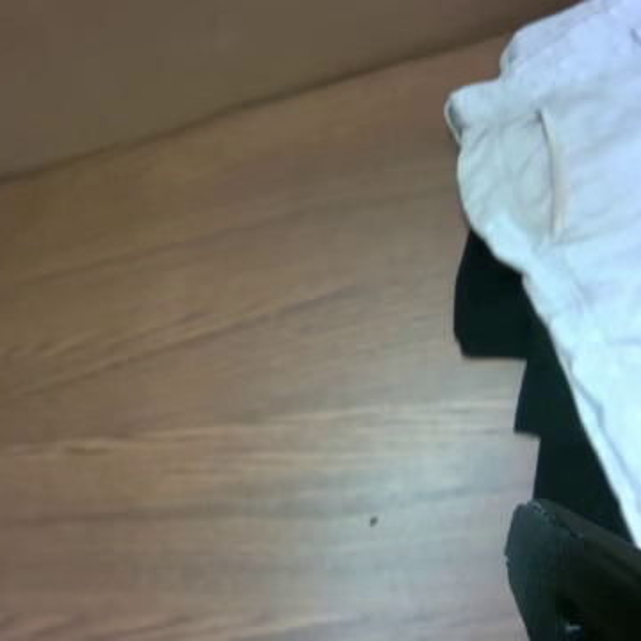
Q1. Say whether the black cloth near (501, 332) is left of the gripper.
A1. no

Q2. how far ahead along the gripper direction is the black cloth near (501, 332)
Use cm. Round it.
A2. 37 centimetres

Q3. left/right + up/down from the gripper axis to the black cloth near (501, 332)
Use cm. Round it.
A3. right: 22 centimetres / down: 14 centimetres

